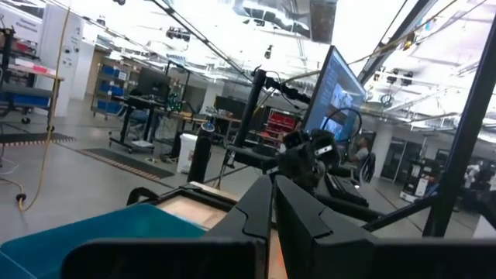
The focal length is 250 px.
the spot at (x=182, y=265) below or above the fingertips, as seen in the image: below
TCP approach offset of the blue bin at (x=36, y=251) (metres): 0.180
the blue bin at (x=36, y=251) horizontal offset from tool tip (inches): left by 12.3
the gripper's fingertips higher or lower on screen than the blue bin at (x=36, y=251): higher
